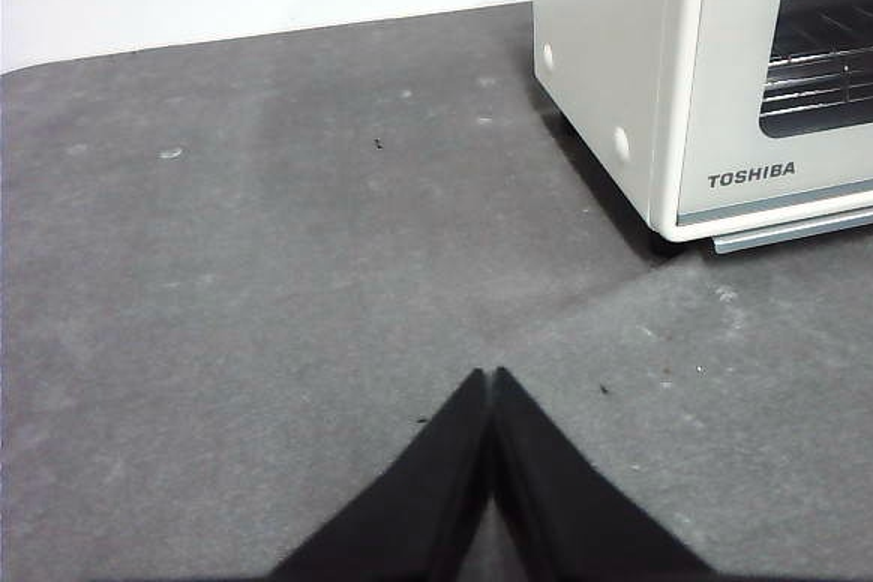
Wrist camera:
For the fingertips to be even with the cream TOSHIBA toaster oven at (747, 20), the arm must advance 16.1 cm.
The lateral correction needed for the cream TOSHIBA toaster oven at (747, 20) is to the right.
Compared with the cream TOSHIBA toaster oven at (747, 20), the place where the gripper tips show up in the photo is lower.
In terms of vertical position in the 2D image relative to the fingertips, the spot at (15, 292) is further up.
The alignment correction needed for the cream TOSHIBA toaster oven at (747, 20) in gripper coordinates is 9.5 cm right and 5.2 cm up.
